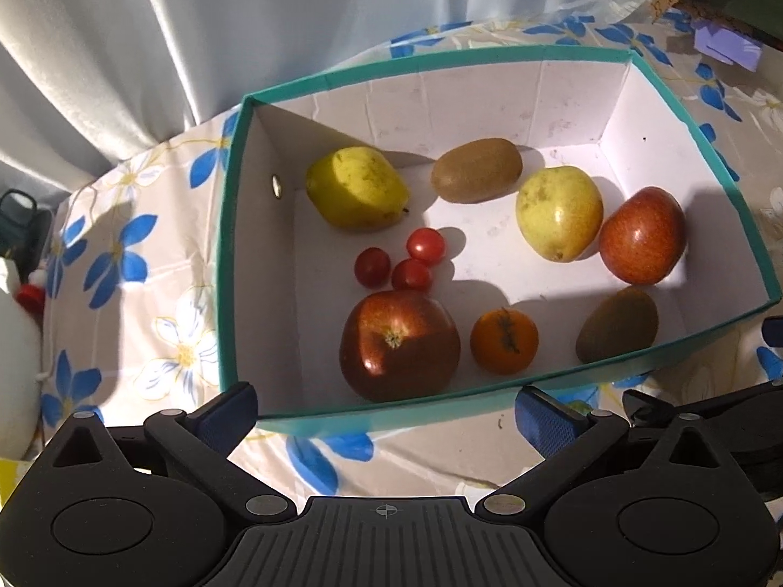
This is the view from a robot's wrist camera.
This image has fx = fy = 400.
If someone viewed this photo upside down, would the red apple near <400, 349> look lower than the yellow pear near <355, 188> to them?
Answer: No.
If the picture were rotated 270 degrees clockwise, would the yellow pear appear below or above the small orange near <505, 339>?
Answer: Below.
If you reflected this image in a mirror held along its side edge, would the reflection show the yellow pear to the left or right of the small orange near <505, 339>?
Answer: Right.
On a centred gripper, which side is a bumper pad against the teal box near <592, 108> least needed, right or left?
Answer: Left.
